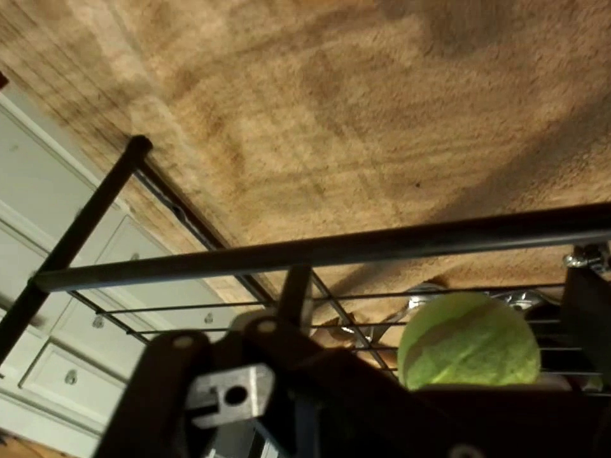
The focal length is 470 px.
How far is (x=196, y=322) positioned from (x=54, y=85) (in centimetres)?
179.2

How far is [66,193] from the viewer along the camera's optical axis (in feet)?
5.57

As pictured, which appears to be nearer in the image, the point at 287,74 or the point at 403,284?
the point at 287,74

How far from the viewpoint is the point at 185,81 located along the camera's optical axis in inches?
13.34

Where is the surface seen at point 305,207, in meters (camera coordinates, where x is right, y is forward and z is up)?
(0.000, 0.426, 0.019)

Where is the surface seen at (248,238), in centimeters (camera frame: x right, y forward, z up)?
(-5.7, 47.7, -0.9)

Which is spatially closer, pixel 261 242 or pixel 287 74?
pixel 287 74

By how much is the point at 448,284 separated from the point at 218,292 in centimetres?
29.7

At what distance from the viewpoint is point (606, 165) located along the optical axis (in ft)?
0.92

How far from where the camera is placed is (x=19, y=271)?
59.89 inches

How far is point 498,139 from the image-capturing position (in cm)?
31.2

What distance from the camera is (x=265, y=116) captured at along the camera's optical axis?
1.157ft

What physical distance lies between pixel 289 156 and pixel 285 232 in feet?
0.34

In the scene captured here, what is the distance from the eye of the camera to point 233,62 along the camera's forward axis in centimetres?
32.2

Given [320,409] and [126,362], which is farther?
[126,362]

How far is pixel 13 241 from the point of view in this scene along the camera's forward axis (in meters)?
1.52

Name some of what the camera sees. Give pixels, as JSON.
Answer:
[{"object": "ball", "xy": [470, 338]}]

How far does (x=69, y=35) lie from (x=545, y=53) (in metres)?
0.31
